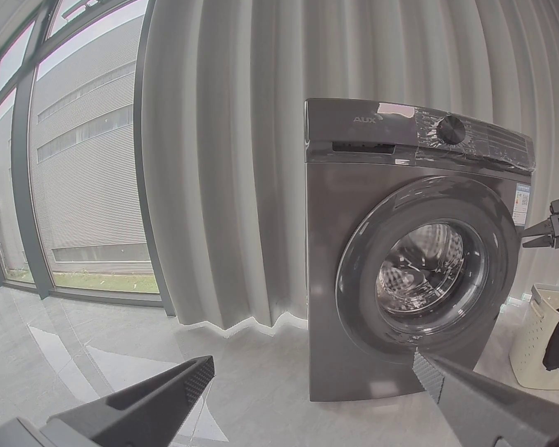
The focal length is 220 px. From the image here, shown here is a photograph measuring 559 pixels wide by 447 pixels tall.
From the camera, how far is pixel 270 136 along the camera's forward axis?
818mm

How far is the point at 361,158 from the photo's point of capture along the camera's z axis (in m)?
0.386

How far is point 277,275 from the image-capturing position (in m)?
0.938

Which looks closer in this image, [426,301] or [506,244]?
[506,244]

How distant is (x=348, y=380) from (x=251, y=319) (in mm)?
625

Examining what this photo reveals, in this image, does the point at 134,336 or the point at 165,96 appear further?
the point at 134,336

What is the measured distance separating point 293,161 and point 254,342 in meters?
0.797

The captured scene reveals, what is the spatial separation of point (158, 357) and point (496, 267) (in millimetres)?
1266

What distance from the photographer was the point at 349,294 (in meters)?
0.412

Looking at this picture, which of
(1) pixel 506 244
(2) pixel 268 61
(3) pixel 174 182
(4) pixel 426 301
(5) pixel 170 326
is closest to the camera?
(1) pixel 506 244

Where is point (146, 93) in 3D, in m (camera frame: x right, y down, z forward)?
(-0.557, -0.544, 0.768)

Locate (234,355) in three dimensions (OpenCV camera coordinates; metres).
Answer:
(-0.205, 0.554, 0.812)

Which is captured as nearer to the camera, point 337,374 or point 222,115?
point 337,374

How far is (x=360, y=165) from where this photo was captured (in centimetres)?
38.9

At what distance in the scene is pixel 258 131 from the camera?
0.788 meters

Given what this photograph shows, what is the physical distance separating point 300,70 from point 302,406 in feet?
3.876

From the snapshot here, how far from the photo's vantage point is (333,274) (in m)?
0.441

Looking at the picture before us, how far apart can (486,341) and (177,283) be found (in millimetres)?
1264

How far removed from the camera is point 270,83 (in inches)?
30.17

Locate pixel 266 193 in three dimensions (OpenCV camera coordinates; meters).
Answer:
(-0.051, -0.117, 0.844)

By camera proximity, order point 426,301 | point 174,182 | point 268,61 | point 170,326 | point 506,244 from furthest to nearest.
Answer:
point 170,326 > point 174,182 > point 268,61 > point 426,301 > point 506,244

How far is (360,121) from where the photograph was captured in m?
0.369

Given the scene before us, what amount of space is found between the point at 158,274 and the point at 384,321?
108.5 cm
